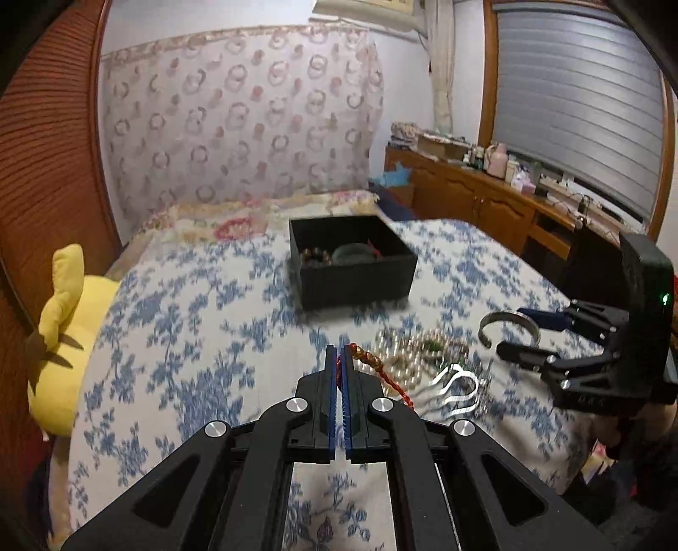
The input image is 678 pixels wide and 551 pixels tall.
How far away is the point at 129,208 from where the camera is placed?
5.116 ft

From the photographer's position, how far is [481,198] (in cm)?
136.3

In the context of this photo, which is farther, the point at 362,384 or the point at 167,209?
the point at 167,209

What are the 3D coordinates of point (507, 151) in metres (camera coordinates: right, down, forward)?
(1.260, -1.028, 1.457)

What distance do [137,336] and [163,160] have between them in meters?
1.987

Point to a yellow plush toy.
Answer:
(64, 322)

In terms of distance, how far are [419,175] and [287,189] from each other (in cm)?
109.0

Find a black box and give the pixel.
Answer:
(352, 259)

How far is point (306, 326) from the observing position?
265 millimetres

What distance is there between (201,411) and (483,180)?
168.6 centimetres

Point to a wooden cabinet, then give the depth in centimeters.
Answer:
(487, 199), 131.8 centimeters

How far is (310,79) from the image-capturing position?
155.9 centimetres

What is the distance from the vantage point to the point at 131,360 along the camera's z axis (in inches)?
8.01

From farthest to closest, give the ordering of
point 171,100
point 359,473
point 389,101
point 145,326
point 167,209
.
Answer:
point 389,101 > point 171,100 > point 167,209 > point 145,326 > point 359,473

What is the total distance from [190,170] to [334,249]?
1.917m

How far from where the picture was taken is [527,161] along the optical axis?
4.378 feet

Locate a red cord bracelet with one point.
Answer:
[375, 365]

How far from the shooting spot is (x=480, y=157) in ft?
5.146

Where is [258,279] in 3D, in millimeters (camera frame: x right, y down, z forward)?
(-104, -12, 325)

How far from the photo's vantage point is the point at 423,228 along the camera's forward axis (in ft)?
1.587

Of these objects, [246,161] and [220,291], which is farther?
[246,161]
